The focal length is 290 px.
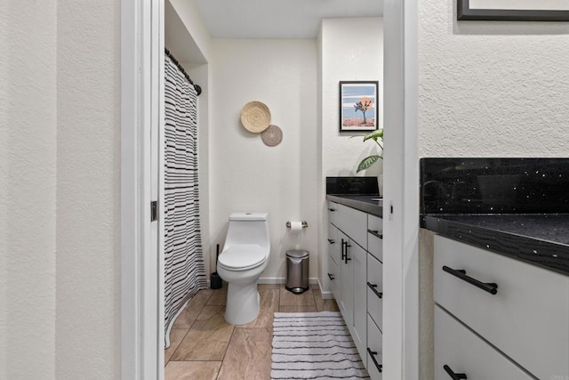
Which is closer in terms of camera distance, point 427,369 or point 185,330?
point 427,369

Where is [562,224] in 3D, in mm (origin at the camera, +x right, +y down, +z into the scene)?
(631, 79, 664)

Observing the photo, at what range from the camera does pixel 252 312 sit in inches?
85.0

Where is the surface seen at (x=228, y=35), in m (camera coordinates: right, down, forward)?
(-0.55, -1.51, 2.85)

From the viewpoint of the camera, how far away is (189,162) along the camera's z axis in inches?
96.1

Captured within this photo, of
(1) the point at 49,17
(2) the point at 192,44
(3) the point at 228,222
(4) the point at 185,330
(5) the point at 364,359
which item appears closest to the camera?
(1) the point at 49,17

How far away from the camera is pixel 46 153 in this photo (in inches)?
33.0

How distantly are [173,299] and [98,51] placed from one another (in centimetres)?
165

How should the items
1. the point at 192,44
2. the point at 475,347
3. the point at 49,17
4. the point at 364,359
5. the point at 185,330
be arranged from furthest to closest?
the point at 192,44
the point at 185,330
the point at 364,359
the point at 49,17
the point at 475,347

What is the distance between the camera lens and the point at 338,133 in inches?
101

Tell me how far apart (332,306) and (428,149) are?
1.86 meters

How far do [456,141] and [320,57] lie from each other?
209 cm

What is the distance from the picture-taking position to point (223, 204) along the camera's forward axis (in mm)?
2928

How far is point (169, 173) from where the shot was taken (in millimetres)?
1910

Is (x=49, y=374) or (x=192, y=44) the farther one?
(x=192, y=44)

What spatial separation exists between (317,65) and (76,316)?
2679mm

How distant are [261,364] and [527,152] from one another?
157 cm

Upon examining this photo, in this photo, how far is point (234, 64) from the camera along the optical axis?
2916 mm

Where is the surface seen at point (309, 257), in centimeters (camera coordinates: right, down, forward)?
(25, 67, 291)

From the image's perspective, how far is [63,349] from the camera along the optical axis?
0.86 m

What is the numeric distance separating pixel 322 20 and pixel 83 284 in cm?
263

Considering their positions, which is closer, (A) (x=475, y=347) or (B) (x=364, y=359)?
(A) (x=475, y=347)

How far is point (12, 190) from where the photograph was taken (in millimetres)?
762
